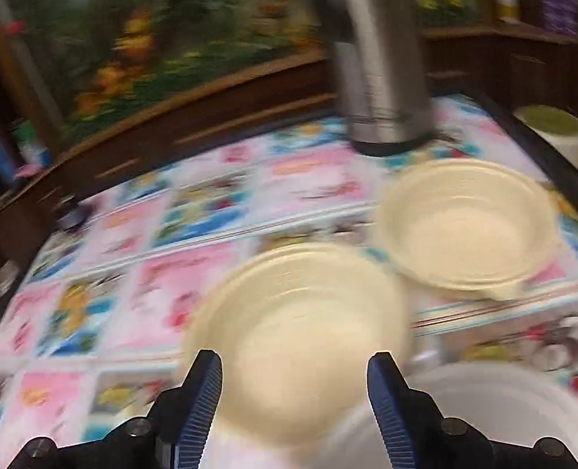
The range offset of the point at (134, 106) beyond the point at (282, 218) is 0.836 meters.
The camera is separated from the point at (559, 356) by 0.174 meters.
Looking through the camera, the point at (69, 185) is about 1.369 meters away.
The distance from the point at (559, 356) to the point at (210, 111) is 1.224 meters.
From where the picture was taken, the point at (305, 65) is about 1.079 meters away.
Looking at the point at (210, 111) and the point at (455, 299), the camera sits closer to the point at (455, 299).
The segment joining the point at (282, 218) and the point at (455, 299) has a length of 0.202 meters.
Going straight from the point at (69, 185) to the point at (134, 106) covers 0.502 meters.
